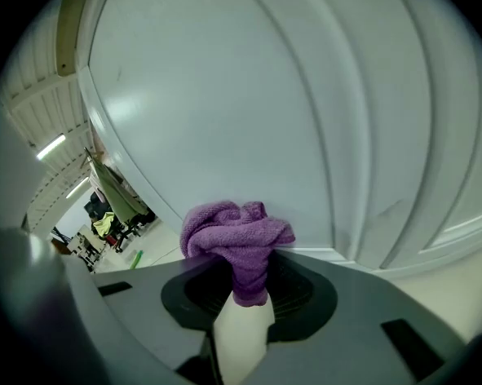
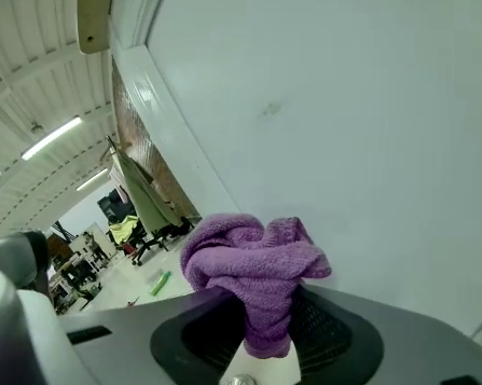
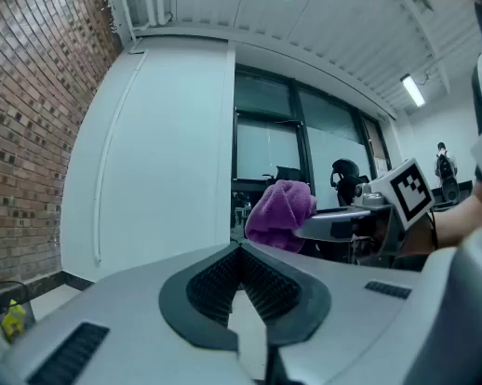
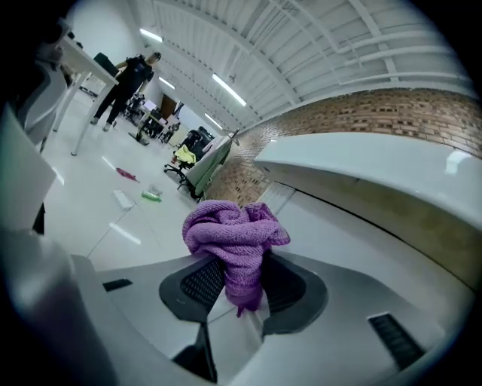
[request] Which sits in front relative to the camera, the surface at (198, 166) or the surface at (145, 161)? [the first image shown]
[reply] The surface at (198, 166).
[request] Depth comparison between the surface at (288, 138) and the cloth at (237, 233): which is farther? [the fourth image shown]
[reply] The surface at (288, 138).
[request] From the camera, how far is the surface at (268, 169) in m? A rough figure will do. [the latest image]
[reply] 0.15 metres.
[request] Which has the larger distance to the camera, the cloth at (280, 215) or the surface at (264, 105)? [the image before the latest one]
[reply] The surface at (264, 105).
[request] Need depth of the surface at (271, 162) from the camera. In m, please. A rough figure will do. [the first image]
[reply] 0.06 metres.
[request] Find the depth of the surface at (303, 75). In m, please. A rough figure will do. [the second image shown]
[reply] 0.05 metres.
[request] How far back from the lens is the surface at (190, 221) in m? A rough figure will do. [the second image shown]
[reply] 2.36 metres.
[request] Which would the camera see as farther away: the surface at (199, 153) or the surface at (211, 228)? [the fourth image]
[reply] The surface at (199, 153).
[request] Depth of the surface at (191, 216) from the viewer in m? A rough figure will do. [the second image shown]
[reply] 2.26 metres.
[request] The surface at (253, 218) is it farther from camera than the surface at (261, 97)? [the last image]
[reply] No.
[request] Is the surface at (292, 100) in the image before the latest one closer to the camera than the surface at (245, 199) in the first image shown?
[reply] No.
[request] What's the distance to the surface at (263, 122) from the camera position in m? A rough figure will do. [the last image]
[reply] 2.65 metres.
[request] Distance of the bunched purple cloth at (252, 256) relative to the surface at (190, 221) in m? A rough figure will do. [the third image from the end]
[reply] 2.43 metres.
